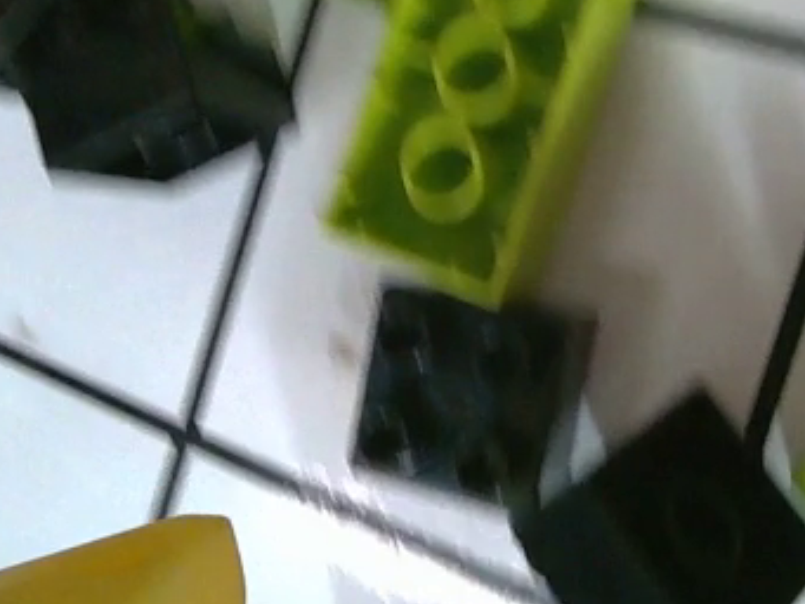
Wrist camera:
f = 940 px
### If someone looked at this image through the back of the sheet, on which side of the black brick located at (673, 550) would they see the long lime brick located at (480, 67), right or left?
right

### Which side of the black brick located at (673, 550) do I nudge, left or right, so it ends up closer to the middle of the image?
right

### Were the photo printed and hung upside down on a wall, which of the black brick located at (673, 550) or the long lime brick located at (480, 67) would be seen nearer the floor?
the long lime brick

